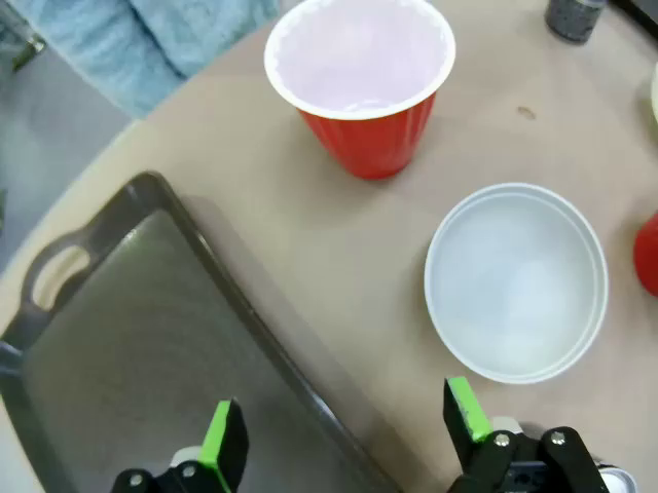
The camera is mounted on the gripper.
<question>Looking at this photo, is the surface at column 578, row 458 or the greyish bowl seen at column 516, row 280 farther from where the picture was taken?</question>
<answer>the greyish bowl seen at column 516, row 280</answer>
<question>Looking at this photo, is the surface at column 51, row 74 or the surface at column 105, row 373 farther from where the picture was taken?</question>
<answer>the surface at column 51, row 74</answer>
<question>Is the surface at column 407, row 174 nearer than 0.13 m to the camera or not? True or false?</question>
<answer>false</answer>
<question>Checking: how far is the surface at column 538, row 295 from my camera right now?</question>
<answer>0.226 m</answer>
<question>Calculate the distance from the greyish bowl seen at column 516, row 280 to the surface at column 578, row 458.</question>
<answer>0.181 m</answer>
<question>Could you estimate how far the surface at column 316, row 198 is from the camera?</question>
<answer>0.256 m</answer>
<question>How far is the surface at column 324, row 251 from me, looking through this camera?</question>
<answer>0.248 m</answer>
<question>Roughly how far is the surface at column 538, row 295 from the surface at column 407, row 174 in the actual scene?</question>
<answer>0.126 m</answer>
